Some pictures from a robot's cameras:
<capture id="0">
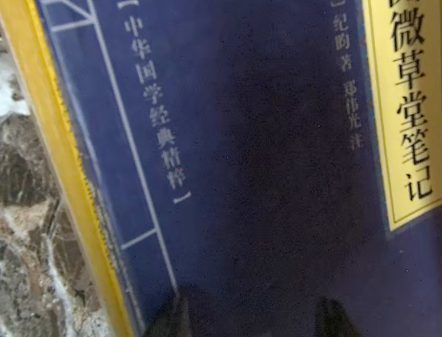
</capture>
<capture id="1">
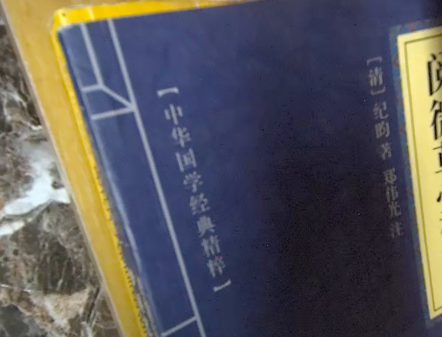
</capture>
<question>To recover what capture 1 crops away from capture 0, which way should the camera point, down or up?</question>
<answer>down</answer>
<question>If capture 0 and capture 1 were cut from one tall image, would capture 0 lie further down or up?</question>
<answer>down</answer>
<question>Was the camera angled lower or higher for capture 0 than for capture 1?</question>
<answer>lower</answer>
